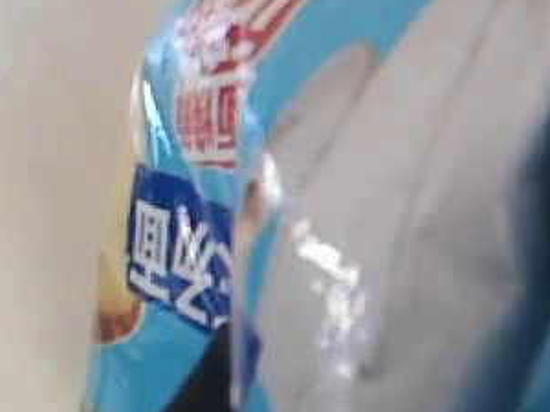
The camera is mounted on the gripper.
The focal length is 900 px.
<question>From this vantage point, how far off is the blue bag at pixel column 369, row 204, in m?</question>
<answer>around 0.071 meters</answer>
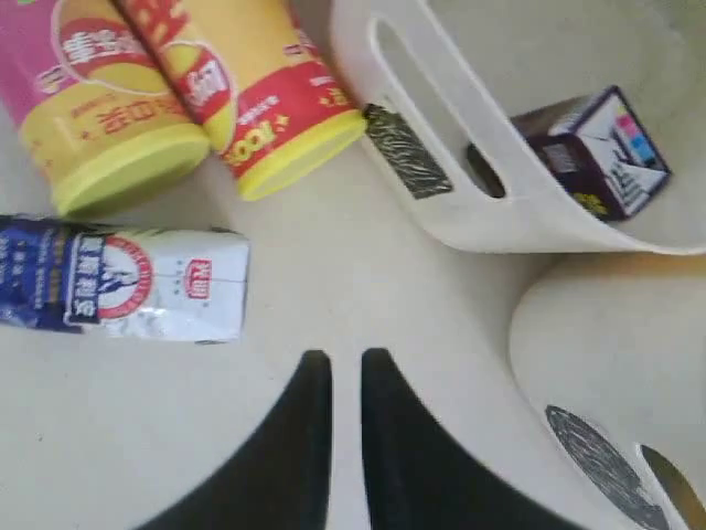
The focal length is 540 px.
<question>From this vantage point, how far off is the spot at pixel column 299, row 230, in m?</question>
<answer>around 0.291 meters</answer>
